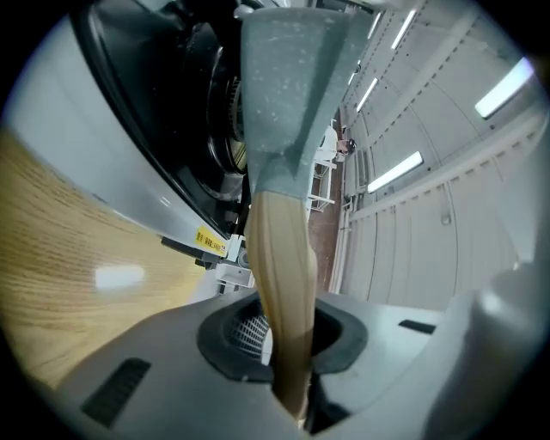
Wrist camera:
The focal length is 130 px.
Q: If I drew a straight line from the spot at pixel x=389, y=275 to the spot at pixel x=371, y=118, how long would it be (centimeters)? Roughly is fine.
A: 429 cm
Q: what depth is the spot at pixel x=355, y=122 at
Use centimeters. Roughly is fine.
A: 369 cm
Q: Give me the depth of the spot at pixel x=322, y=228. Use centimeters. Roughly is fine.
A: 320 cm
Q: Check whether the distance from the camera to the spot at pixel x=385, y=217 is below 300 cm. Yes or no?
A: Yes
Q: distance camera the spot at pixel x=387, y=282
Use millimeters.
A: 1667 mm
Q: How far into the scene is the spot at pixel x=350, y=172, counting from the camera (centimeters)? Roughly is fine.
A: 331 cm
